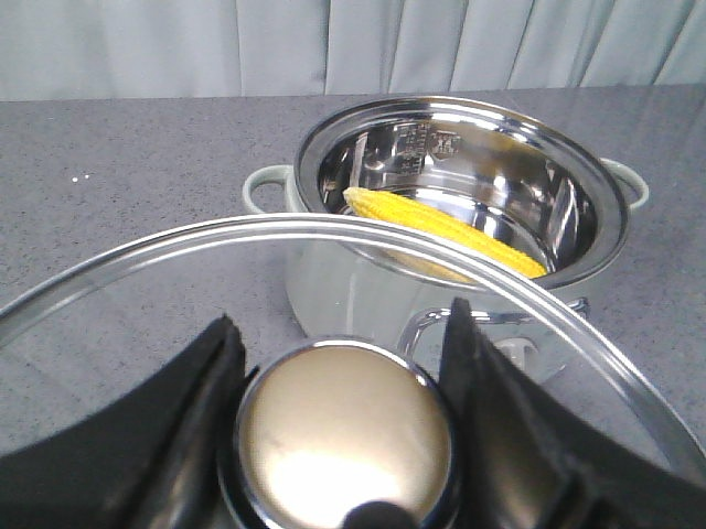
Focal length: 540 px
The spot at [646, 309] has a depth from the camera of 0.487 metres.
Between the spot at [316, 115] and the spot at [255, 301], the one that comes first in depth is the spot at [255, 301].
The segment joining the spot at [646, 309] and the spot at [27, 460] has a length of 0.519 metres.
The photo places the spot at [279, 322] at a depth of 0.443 metres.
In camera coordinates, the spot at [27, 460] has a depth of 0.066 metres.
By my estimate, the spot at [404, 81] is 0.782 metres from the camera.
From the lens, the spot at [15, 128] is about 0.635 metres away.
